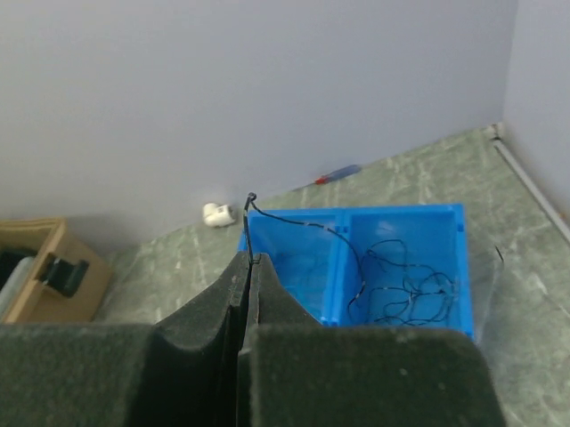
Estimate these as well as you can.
Query: How far is the surface at x=565, y=140 from me, looking through this camera? A rough figure will do. Write numbers in words.
Result: fifty-four centimetres
Query: How far is the surface at x=169, y=189 located from the surface at x=150, y=294? A rough figure will do. Write numbers in words.
Result: twenty centimetres
Query: Tell me the distance between the surface at x=302, y=56 and the surface at x=182, y=273. A rough figure will do. Write numbers in words.
Result: forty-four centimetres
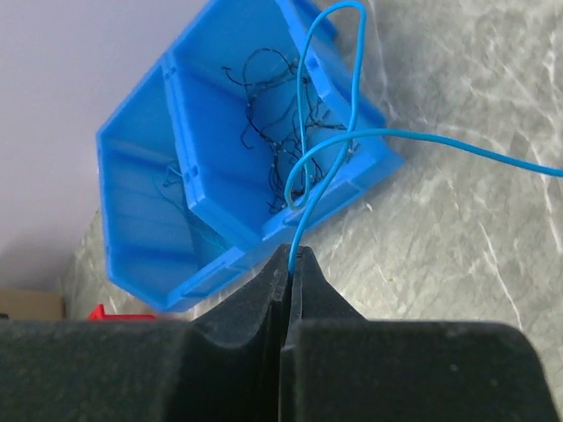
Query: How far is the surface at x=101, y=138 from me, looking through this camera? A rough figure will do. Write numbers in words.
Result: fifty-one centimetres
Query: How far is the surface at x=261, y=149 located from the surface at x=101, y=138? A rough figure will do. Write numbers in words.
Result: twenty-one centimetres
Query: Tell me the distance between the surface at x=150, y=83 and the surface at x=168, y=246. A rough figure will do. Write numbers in words.
Result: nineteen centimetres
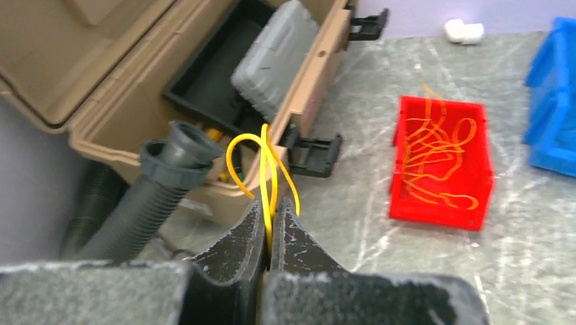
Query: How far is the surface at x=367, y=257 from me, looking through this camera? A rough figure will do. Write numbers in words.
Result: forty-seven centimetres
Query: How far is the surface at x=556, y=188 located from the surface at x=367, y=257? A rough figure will do. Write numbers in words.
Result: thirty centimetres
Query: Tell me the distance between the surface at x=458, y=182 and the surface at x=11, y=139. A rough figure will do. Write numbers in words.
Result: fifty-eight centimetres
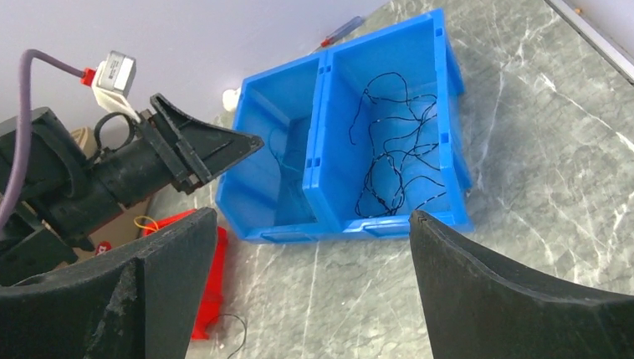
Query: How far is the surface at x=58, y=7 from me, looking through this camera? A rough figure will do. Write numbers in words.
Result: fifty-five centimetres
Query: How far is the surface at x=83, y=274 located from the surface at x=243, y=274? A rough figure will do. Write numbers in words.
Result: forty-nine centimetres
Query: Tell me the distance between the surface at x=604, y=166 and the surface at x=58, y=7. A rough figure will do. Write numbers in words.
Result: seventy-five centimetres
